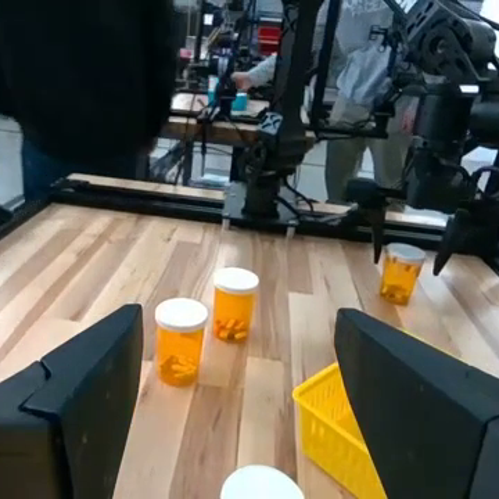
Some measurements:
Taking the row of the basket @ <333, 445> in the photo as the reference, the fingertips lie above it.
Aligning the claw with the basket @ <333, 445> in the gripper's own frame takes 7.6 cm right and 17.1 cm down.
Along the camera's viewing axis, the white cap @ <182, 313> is 38.2 cm out.
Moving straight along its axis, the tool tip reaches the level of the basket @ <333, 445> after 14.5 cm.
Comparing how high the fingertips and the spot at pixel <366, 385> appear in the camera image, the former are higher.
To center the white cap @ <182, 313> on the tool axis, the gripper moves 3.1 cm left and 12.3 cm down.
